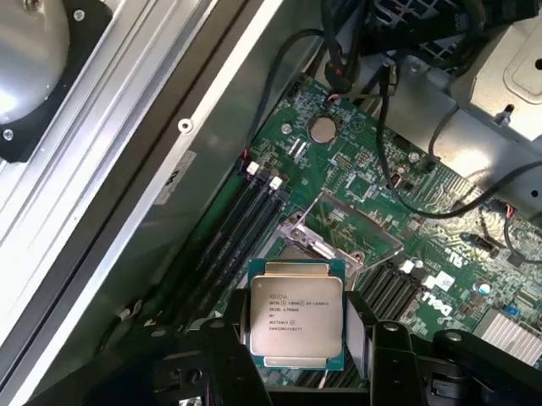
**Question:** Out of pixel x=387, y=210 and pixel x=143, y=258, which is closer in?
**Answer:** Going with pixel x=143, y=258.

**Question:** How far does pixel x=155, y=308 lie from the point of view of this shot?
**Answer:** The depth is 26.9 cm.

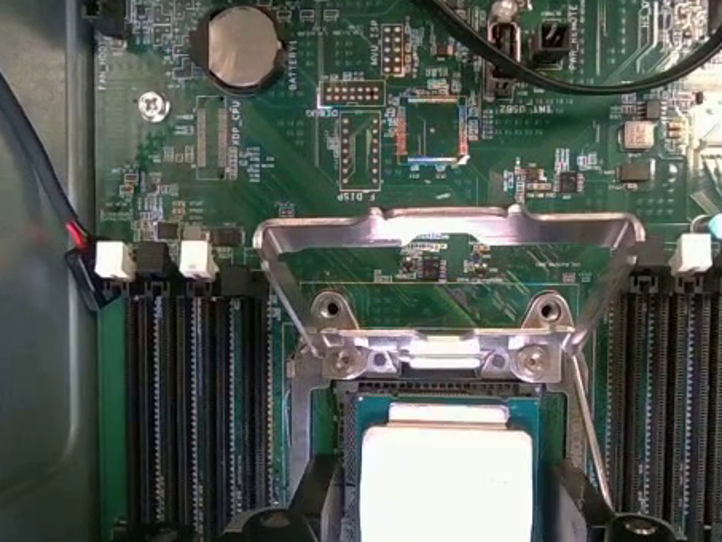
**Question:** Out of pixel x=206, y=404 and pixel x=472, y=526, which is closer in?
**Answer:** Going with pixel x=472, y=526.

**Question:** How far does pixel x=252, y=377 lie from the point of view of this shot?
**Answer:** The depth is 16.4 cm.

